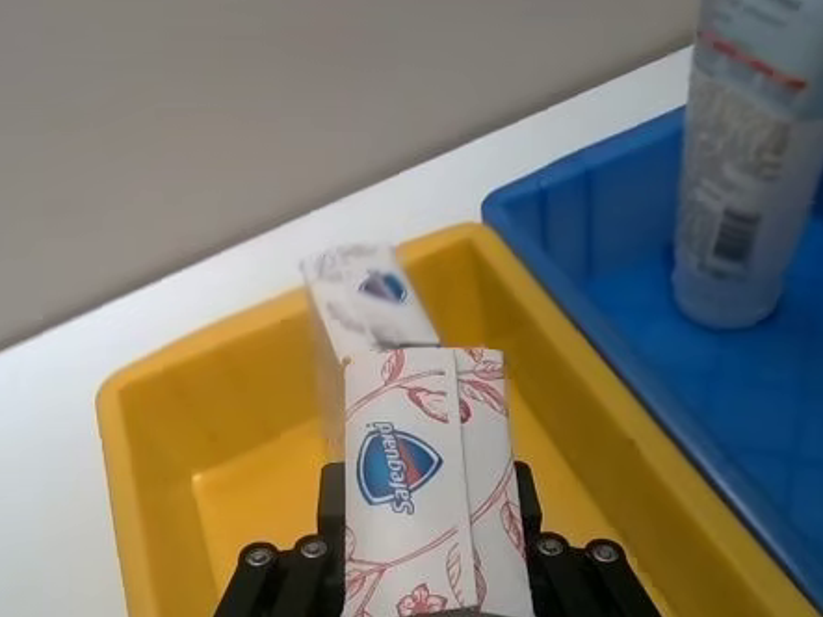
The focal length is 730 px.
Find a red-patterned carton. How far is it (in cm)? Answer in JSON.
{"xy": [433, 528], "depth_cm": 14.2}
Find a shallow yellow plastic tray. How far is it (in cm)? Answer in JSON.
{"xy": [210, 437], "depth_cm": 32.3}
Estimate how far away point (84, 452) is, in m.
0.362
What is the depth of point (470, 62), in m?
0.446
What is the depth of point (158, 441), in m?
0.310
